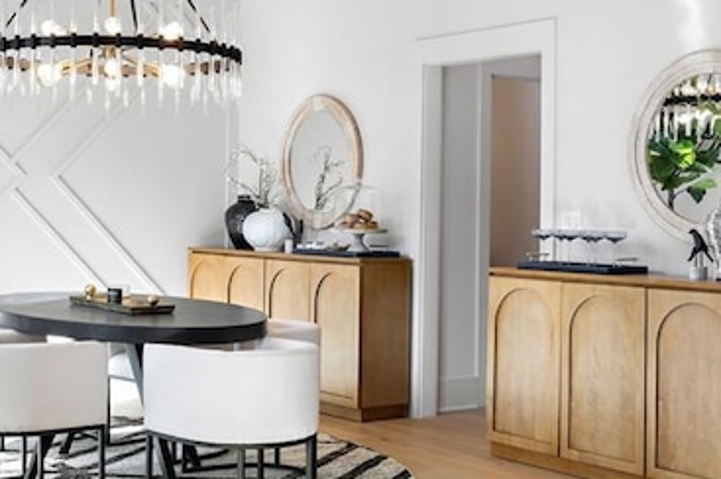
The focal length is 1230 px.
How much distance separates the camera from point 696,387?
489 centimetres

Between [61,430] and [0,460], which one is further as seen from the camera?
[0,460]

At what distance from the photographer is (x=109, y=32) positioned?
4602 mm

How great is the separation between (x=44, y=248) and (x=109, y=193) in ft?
1.80

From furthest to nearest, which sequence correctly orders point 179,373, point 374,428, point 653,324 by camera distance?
point 374,428 → point 653,324 → point 179,373

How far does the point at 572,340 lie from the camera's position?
17.7 feet

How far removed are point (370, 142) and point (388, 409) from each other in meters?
1.51

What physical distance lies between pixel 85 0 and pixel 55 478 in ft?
11.2

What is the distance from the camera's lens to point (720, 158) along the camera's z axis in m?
5.26

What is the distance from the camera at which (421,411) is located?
266 inches

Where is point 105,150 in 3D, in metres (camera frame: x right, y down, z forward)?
(-1.59, -0.56, 7.55)

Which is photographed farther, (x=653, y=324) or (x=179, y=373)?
(x=653, y=324)

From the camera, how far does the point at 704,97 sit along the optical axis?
5.29 meters

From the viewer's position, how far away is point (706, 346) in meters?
4.85

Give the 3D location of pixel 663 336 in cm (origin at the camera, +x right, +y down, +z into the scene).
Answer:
(120, 39, 501)

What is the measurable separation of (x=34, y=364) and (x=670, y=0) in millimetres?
3123

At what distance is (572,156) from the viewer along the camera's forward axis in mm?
5869

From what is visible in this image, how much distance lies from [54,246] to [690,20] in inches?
155

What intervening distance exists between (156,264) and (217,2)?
5.64 ft

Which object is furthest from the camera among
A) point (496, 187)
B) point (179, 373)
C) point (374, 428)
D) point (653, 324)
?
point (496, 187)

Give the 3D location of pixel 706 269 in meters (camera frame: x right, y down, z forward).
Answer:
(1.41, 0.12, 5.18)

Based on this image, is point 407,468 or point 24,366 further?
point 407,468

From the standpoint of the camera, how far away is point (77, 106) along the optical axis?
749 cm
